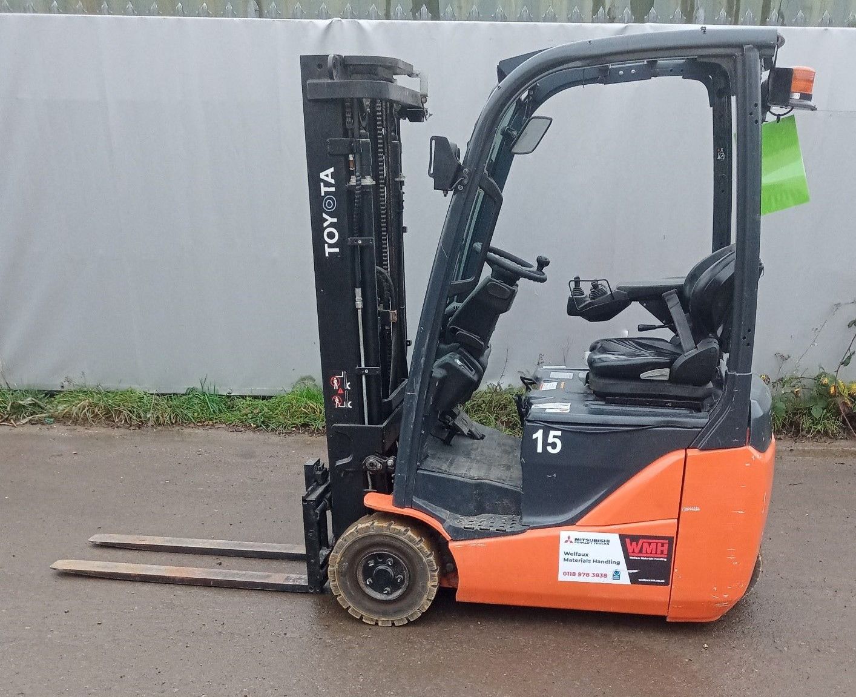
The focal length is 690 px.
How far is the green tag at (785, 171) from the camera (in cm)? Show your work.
Endpoints: (785, 116), (785, 209)
Actual size ≈ 36.6 cm
Apparent size = 209 - 116 = 93 px
Depth = focal length × actual size / apparent size = 690 × 36.6 / 93 = 271.5 cm
